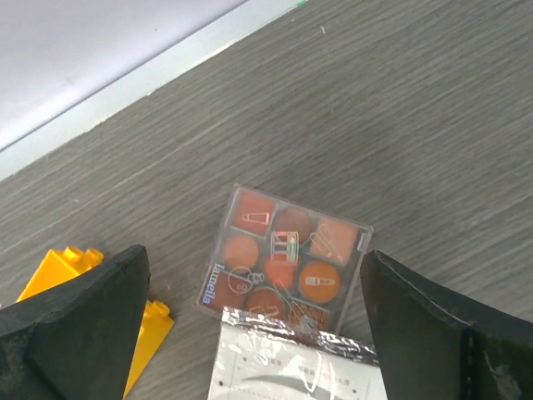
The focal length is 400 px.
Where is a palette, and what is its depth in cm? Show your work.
Location: (290, 248)
Edge pixels: (214, 245), (352, 289)
Size in the image = sqrt((352 - 214)^2 + (289 - 245)^2) = 145 px
Physical size ≈ 7.0 cm
Distance = focal length * physical size / size in the image = 400 * 7.0 / 145 = 19.3 cm
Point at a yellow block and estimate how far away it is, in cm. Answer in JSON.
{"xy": [66, 262], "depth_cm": 19.1}
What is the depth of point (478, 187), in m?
0.183
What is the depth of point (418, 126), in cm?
19.3
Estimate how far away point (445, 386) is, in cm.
8.3
